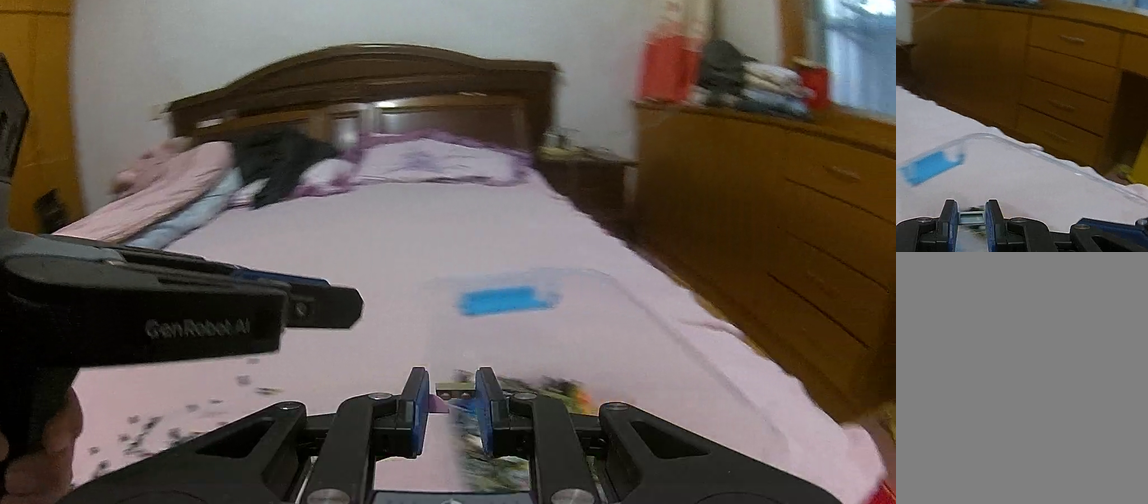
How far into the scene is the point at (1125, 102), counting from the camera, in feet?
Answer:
4.6 feet.
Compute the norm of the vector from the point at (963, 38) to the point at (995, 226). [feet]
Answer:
6.0 feet.
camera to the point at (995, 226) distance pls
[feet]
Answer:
0.4 feet.
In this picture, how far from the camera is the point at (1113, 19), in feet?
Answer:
5.4 feet.
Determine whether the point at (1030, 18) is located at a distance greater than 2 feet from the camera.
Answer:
Yes.
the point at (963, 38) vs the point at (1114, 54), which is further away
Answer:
The point at (963, 38).
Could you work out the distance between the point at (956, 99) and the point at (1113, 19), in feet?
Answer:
3.8 feet.
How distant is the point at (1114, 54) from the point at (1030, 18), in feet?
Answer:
1.6 feet.
